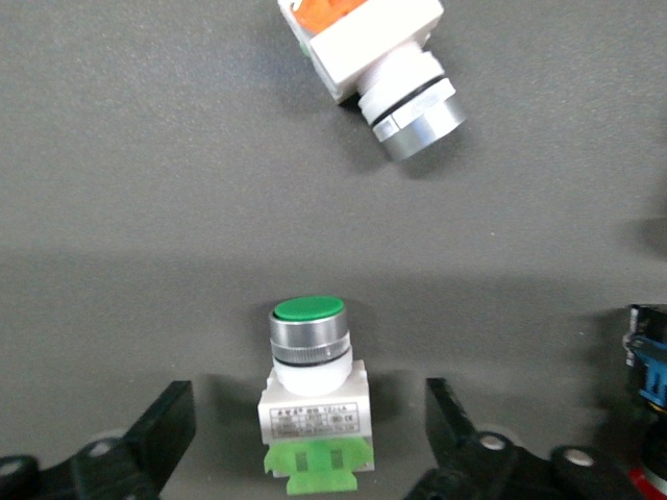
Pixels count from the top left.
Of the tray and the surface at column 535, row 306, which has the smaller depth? I can't see the tray here.
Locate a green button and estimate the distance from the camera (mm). column 310, row 400, 133 mm
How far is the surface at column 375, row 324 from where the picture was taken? 156 mm.
